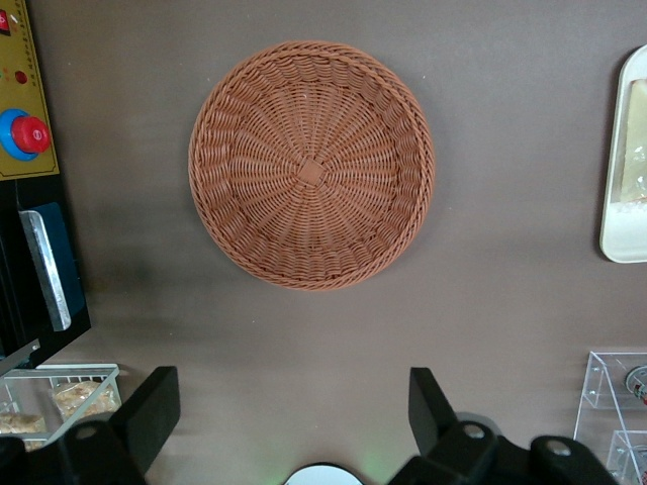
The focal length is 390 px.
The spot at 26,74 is 3.4 centimeters above the table.
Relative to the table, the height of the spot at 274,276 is 5.5 centimeters.
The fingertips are 38.0 centimeters off the table.
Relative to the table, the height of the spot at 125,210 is 0.0 centimeters.
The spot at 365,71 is 5.4 centimeters above the table.
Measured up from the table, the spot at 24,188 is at 8.7 centimeters.
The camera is 51.8 centimeters above the table.
